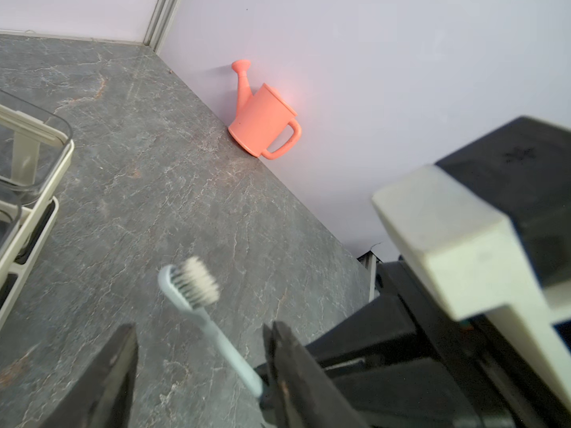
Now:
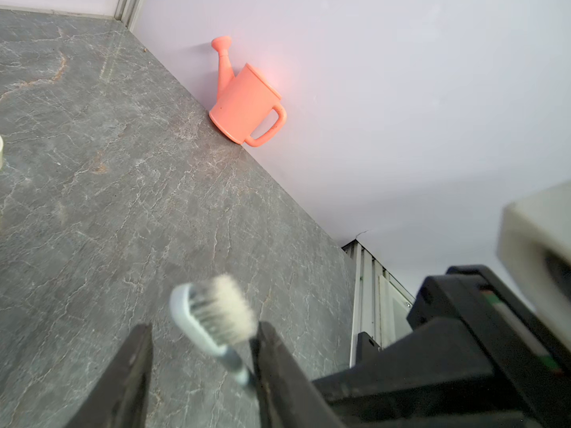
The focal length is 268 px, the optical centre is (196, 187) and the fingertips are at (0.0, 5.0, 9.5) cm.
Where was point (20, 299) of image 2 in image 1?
[74, 276]
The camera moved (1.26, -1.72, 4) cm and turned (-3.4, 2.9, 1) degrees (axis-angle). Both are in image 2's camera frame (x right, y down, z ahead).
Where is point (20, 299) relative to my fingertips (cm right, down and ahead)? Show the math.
Same point in image 1: (74, 276)
Lens distortion: small
Corrected for the turn = (74, 276) rotated by (3.4, -2.9, -1) degrees = (61, 263)
Shift in x = 61 − 20 = 41 px
Pixels from centre = 61 − 196 = -135 px
Depth = (focal length × move right − pixels from centre × move ahead) / shift = (268 × 1.26 − (-135) × 4) / 41 = (337.68 − (-540)) / 41 = 877.68 / 41 = 21.4 cm
Right of the camera ≈ -14.1 cm
Down from the camera ≈ 8.4 cm
Offset = (right, down, depth) − fingertips = (-14.1, 8.4, 21.4) − (0.0, 5.0, 9.5) = (-14.1, 3.4, 11.9) cm
Between the fingers? no
